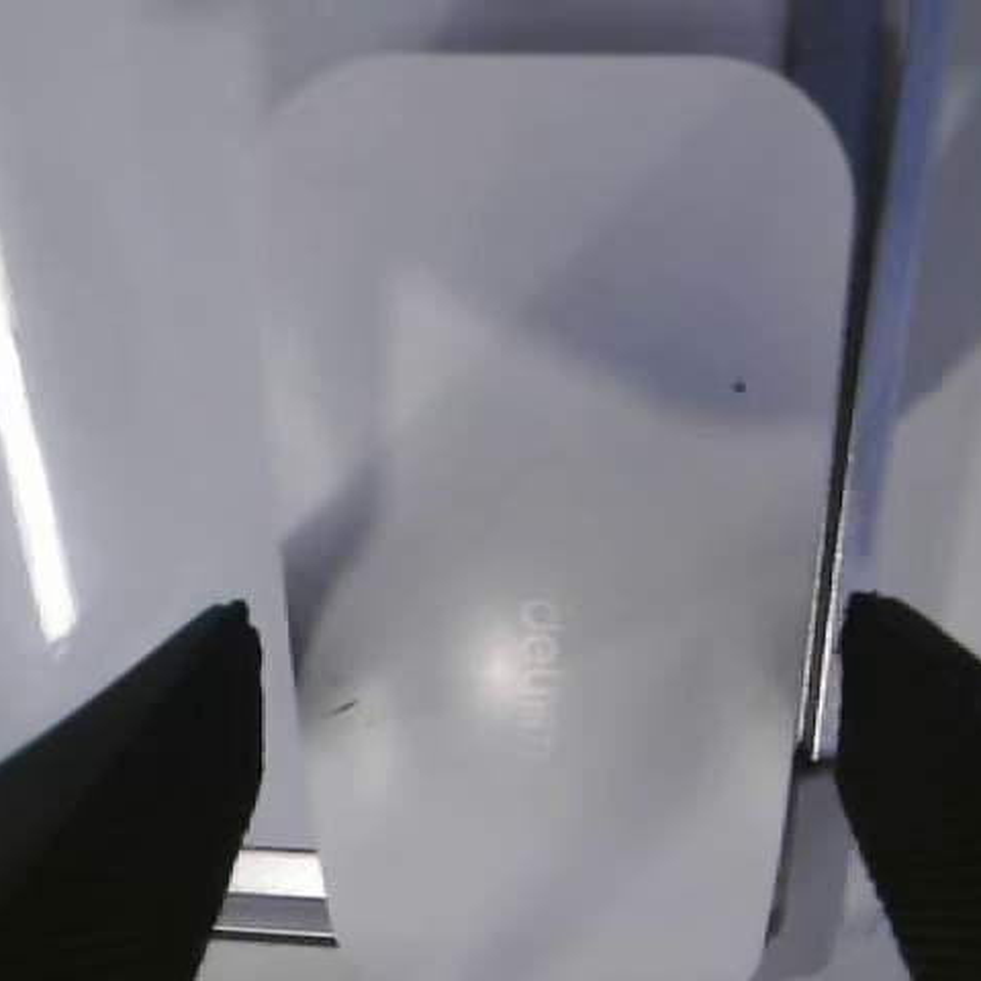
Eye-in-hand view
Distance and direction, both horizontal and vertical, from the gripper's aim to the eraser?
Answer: 0.1 in to the right, 0.8 in up
